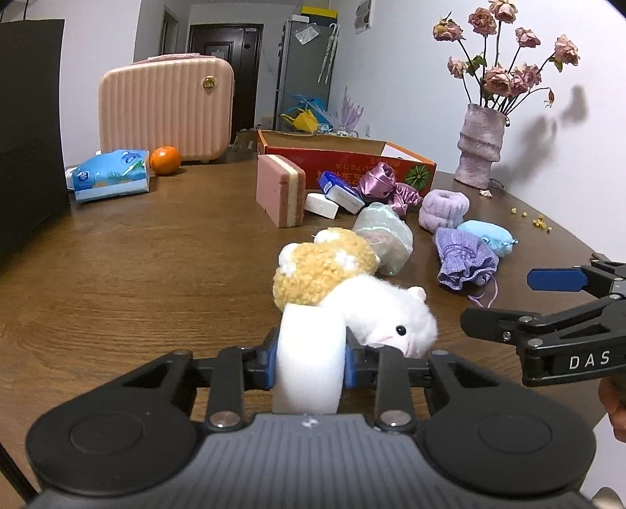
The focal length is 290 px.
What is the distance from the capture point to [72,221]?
314 millimetres

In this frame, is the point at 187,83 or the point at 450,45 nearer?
the point at 187,83

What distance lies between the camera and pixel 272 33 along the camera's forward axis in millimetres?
3564

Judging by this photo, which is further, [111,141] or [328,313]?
[111,141]

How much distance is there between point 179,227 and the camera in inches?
12.83

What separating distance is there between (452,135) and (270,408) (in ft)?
4.352

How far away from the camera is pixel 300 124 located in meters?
2.623

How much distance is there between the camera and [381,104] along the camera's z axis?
1.717 m

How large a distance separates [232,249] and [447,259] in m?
0.221

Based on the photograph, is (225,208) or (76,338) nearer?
(76,338)

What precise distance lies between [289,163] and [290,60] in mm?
2947

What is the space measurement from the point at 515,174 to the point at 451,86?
57.2 cm

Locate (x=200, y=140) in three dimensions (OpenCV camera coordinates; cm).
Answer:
(-23.4, -25.6, 54.8)

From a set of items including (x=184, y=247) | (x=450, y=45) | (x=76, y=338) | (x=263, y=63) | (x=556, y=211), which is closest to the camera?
(x=76, y=338)

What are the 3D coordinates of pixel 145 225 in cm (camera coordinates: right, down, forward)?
(-20.8, -4.6, 32.4)

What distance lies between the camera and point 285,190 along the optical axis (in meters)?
0.327

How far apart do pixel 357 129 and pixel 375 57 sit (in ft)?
1.995

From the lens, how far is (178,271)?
0.838ft

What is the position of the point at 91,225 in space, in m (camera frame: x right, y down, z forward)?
(-0.296, -0.049, 0.311)

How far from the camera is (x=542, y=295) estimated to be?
0.942ft

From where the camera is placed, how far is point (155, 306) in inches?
8.28

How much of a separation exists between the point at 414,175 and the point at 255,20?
4733 millimetres

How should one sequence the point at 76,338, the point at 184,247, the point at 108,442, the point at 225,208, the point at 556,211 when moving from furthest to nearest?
the point at 556,211 → the point at 225,208 → the point at 184,247 → the point at 76,338 → the point at 108,442
